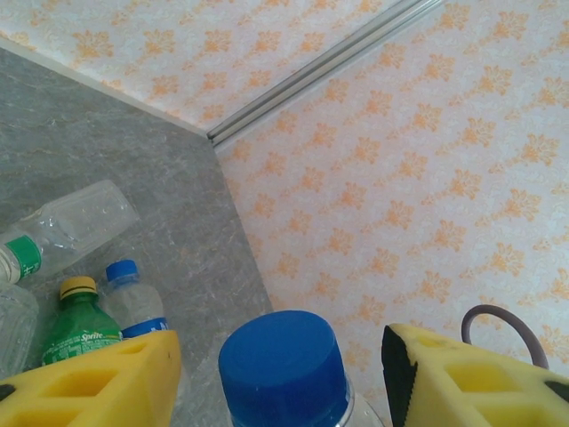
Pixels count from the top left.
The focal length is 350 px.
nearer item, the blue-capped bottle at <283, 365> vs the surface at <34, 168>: blue-capped bottle at <283, 365>
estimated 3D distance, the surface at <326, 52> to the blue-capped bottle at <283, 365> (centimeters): 72.3
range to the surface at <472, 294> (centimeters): 58.8
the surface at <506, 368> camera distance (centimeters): 6.6
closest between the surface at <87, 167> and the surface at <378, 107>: surface at <87, 167>
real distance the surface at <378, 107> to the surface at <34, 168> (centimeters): 56.9
